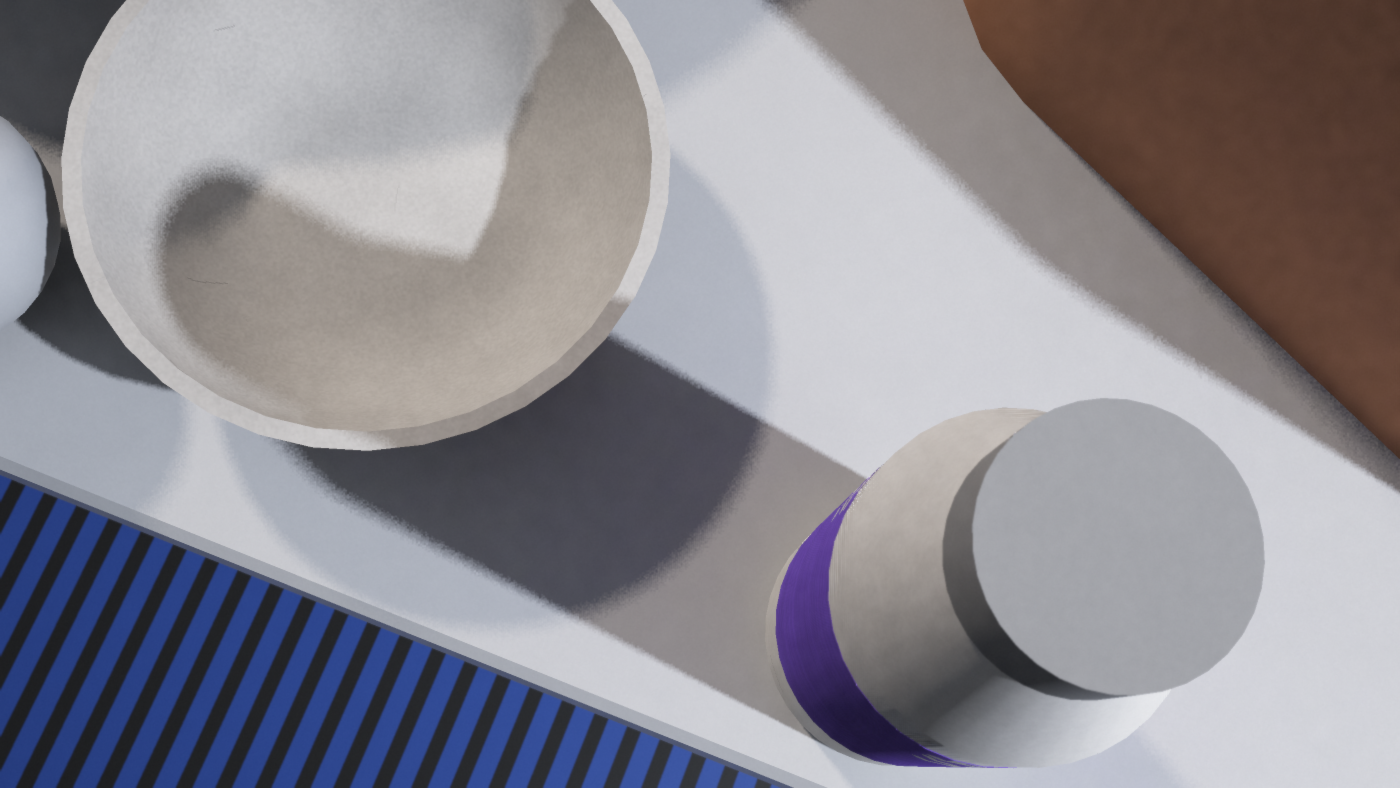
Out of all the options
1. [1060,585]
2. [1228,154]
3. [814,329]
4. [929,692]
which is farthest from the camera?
[814,329]

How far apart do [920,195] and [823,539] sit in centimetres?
9.4

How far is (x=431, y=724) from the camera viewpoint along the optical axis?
1.17 m

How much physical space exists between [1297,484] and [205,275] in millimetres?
196

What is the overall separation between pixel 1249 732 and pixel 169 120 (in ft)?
0.70

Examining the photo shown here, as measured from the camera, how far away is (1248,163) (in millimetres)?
251

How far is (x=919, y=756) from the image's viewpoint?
0.678 feet

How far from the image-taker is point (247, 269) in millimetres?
266

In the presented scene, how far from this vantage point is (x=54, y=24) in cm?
27.9

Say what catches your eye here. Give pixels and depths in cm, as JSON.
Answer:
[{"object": "bottle", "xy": [1017, 588], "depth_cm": 15.2}]

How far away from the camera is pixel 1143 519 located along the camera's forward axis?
6.09 inches

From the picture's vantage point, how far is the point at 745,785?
3.864 ft

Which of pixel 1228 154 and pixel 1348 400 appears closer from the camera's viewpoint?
pixel 1228 154

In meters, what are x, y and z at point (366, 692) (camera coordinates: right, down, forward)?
(-0.254, 0.228, 1.172)

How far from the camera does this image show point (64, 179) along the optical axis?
0.797 ft

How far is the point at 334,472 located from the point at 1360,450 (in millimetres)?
184

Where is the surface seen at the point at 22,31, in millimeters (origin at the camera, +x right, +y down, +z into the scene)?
(-123, -66, 278)

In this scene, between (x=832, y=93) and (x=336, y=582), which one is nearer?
(x=336, y=582)
